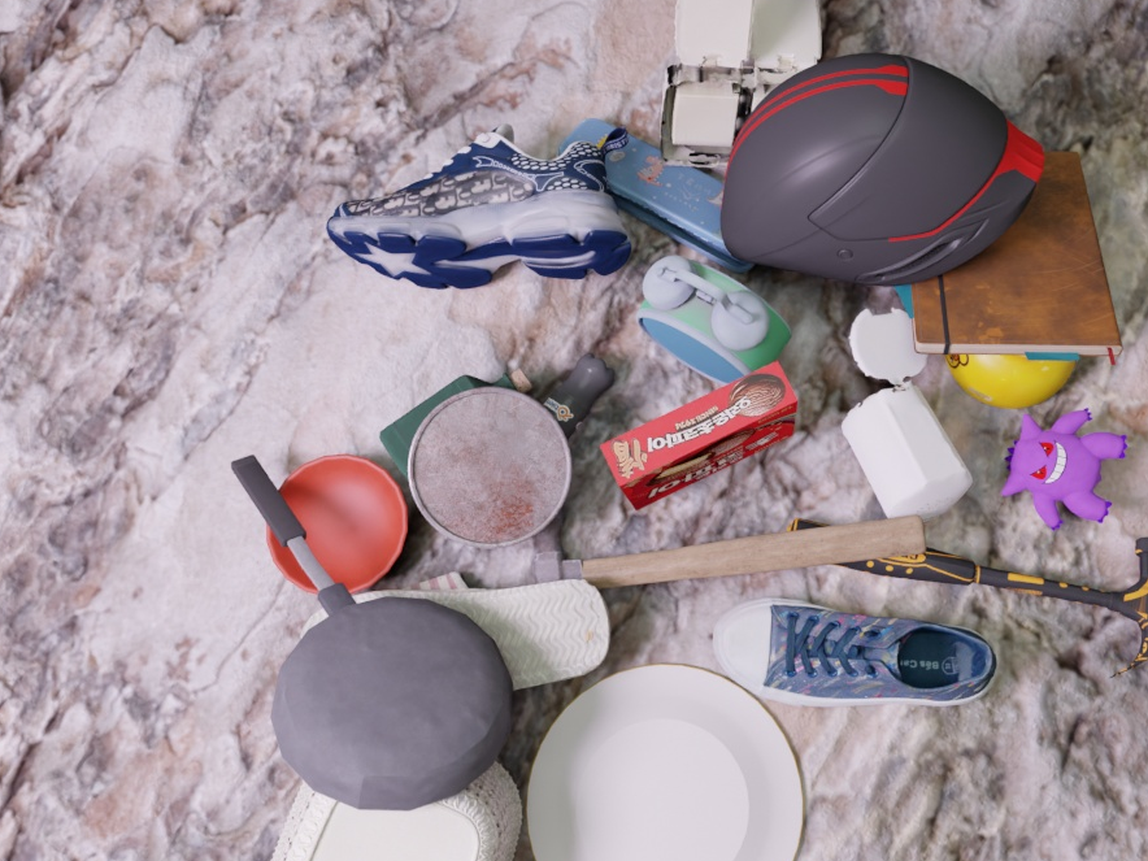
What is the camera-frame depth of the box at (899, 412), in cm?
98.8
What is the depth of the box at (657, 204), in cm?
107.0
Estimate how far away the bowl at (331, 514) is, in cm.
102.7
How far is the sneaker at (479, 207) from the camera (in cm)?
104.4
